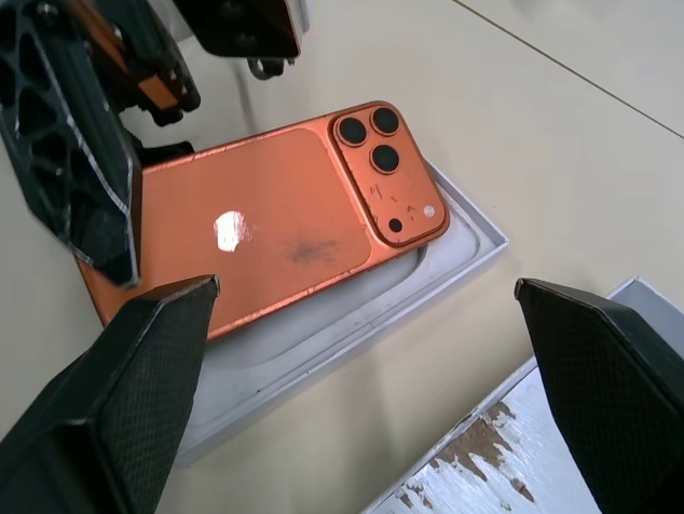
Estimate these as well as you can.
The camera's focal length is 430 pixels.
farther object (point 570,417 | the lid at 323,354): the lid at 323,354
the lid at 323,354 distance from the phone at 268,214: 0.07 m
the phone at 268,214 depth value: 0.18 m
greater camera distance (point 500,441, point 101,310): point 500,441
deeper object, point 497,484 vs point 557,329: point 497,484
